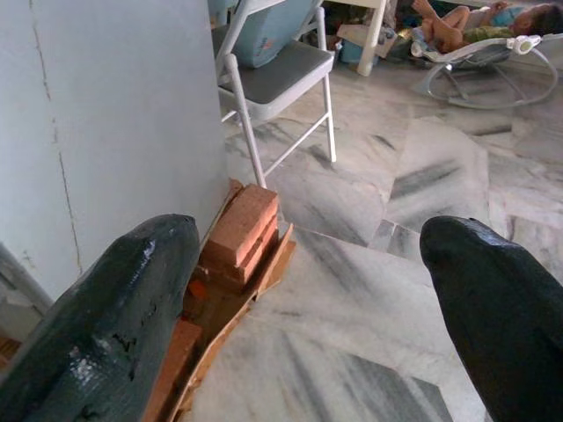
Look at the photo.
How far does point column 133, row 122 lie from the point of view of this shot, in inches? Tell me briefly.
Relative to the camera, point column 133, row 122 sits at a depth of 17.5 inches.
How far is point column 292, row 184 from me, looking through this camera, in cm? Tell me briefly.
The distance from the camera to point column 292, row 184 is 119.1 centimeters.
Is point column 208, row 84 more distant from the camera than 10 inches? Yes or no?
yes
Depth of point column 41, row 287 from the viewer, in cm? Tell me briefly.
Point column 41, row 287 appears at a camera distance of 37.1 centimeters.
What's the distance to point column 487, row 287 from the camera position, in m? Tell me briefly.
Point column 487, row 287 appears at a camera distance of 0.073 meters.
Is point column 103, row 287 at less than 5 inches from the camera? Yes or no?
yes
